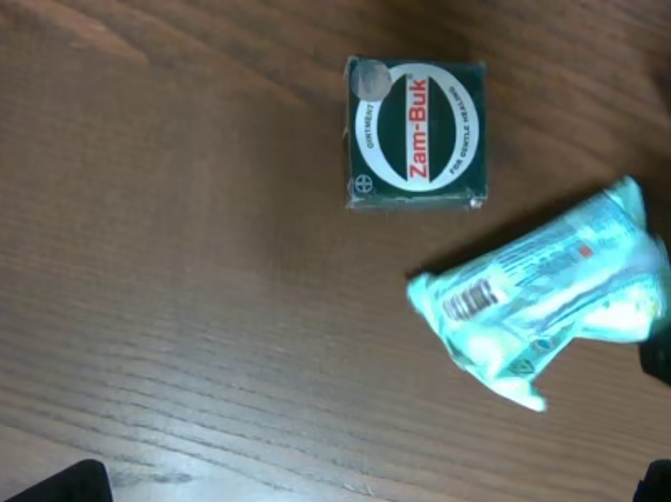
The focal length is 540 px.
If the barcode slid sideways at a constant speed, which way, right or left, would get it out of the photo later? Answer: Left.
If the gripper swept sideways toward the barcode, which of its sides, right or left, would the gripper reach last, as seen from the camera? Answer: Right.
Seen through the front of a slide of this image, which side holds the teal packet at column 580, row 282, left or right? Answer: Right.
